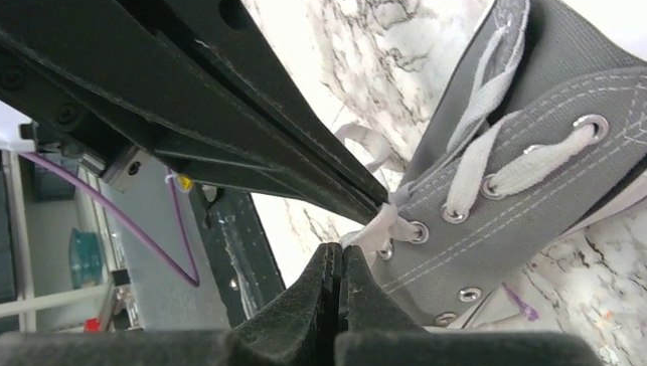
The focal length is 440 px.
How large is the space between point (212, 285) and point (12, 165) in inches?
82.07

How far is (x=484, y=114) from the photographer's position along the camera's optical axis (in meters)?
0.140

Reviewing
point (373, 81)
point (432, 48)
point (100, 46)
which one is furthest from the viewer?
point (373, 81)

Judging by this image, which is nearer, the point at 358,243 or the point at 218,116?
the point at 218,116

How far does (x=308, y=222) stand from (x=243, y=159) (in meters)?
0.185

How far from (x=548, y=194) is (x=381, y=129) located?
133 mm

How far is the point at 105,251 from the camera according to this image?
2031 millimetres

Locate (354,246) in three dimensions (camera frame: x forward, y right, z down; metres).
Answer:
(0.136, 0.010, 0.020)

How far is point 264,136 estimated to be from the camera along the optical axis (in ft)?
0.426

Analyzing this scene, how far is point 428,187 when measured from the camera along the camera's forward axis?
14.9 cm

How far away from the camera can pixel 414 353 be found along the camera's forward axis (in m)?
0.032

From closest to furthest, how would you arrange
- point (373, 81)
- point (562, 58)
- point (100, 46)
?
1. point (100, 46)
2. point (562, 58)
3. point (373, 81)

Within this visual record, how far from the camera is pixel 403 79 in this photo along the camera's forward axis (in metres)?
0.237

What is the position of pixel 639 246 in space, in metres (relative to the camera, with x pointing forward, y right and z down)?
(0.148, 0.115, 0.023)

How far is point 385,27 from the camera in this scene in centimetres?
24.6

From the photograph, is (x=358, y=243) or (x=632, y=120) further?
(x=358, y=243)

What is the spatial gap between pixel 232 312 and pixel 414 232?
0.331 meters

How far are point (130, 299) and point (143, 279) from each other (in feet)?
0.424

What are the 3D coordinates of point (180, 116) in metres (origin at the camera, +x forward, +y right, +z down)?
(0.117, -0.037, -0.017)

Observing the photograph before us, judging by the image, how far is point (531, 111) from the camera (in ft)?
0.414

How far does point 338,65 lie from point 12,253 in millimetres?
2069

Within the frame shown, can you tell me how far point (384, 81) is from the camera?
0.249 meters

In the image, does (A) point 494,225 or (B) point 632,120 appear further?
(A) point 494,225
